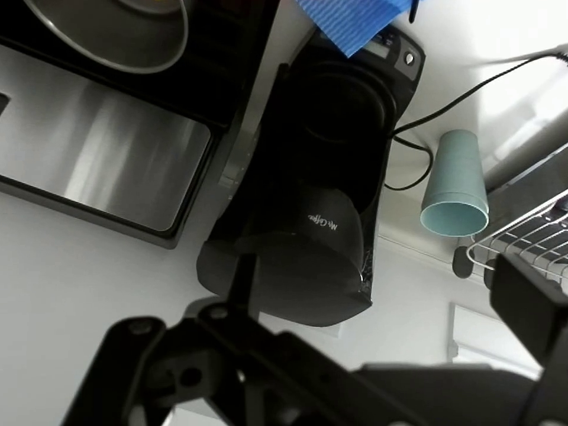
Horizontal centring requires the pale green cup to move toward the left.
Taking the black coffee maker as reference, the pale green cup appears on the right side in the photo.
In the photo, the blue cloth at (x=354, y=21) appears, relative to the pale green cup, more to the left.
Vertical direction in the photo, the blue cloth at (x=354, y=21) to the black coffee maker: down.
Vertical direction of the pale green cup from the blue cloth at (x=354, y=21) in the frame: down
